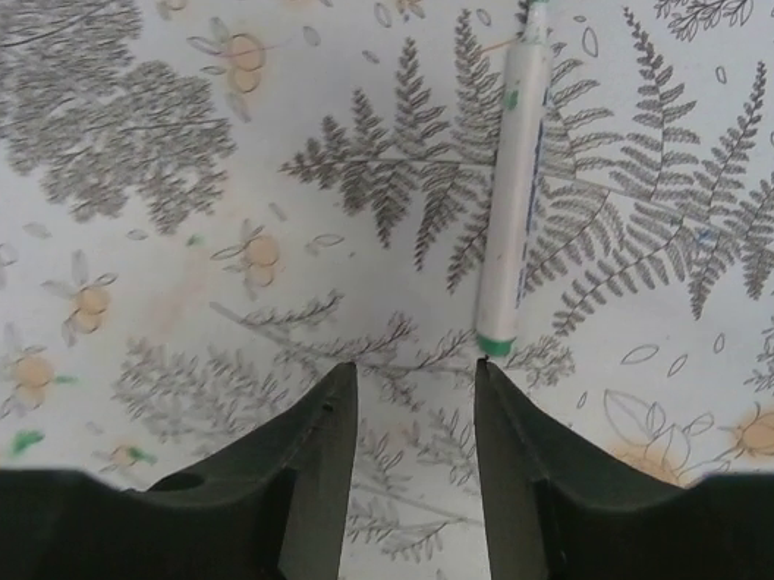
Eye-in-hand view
1. If the photo is revealed on screen with a downward wipe, which of the slim white pen at (x=529, y=57) or the green cap at (x=497, y=347) shows up first?
the slim white pen
2. The slim white pen at (x=529, y=57) never gets reached by a sideways scan starting at the image centre if the scan goes which way, right or left?
left
